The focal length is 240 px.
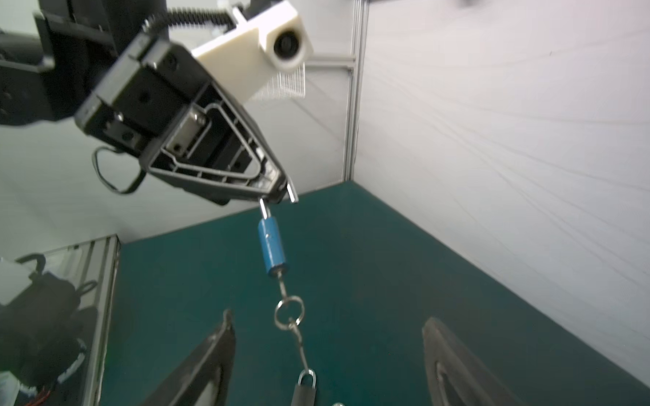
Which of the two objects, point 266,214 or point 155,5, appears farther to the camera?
point 155,5

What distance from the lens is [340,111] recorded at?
2.750 ft

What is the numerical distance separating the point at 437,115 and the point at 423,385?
1.731 feet

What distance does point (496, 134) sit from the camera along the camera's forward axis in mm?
496

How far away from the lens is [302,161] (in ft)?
2.769

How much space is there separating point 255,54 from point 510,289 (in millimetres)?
649

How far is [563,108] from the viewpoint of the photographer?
39.8cm

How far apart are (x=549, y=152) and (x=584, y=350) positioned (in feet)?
1.101

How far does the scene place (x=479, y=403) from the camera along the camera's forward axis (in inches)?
2.35

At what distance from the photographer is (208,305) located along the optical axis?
485 millimetres

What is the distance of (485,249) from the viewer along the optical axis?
575mm

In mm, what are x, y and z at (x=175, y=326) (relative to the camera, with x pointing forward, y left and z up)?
(449, 265, -206)

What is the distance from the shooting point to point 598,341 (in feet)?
1.435

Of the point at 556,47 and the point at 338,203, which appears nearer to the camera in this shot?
the point at 556,47

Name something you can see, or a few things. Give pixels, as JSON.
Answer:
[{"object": "key ring", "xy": [288, 315]}]

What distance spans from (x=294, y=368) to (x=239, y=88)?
0.390 meters

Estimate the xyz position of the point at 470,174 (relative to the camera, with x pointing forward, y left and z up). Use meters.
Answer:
(0.561, -0.339, 0.062)

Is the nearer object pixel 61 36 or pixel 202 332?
pixel 61 36
